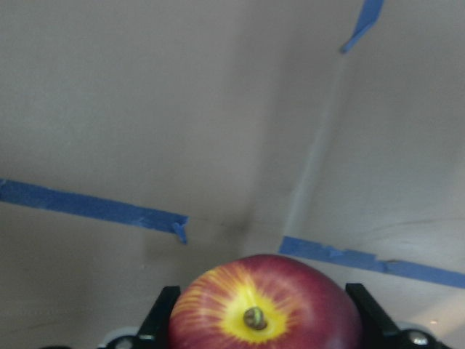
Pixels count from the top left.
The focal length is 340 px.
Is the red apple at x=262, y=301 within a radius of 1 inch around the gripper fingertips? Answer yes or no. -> No.
